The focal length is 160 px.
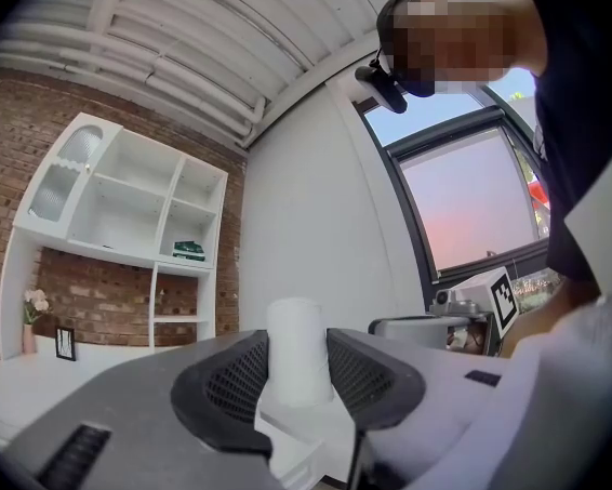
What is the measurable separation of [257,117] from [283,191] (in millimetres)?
838

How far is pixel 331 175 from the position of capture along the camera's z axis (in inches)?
33.74

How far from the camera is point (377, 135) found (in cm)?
104.1

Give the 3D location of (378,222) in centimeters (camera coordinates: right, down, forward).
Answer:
(30.2, -9.4, 64.5)

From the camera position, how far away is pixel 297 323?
0.339ft

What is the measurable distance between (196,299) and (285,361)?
1.127 m

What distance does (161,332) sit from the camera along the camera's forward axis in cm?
69.0

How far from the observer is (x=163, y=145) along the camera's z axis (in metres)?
0.671

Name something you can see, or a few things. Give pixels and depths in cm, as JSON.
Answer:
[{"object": "cylinder", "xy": [298, 348], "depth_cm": 9.6}]

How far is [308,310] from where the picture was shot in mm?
109

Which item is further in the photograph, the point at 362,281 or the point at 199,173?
the point at 199,173

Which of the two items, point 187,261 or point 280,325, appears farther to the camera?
point 187,261

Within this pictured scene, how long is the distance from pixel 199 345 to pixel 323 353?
0.079m

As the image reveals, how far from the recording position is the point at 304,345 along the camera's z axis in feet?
0.319

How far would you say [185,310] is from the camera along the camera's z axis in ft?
2.766

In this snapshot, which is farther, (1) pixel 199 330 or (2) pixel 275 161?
(2) pixel 275 161

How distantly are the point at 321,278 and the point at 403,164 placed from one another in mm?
874

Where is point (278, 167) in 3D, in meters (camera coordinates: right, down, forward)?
(-0.214, -0.618, 1.209)
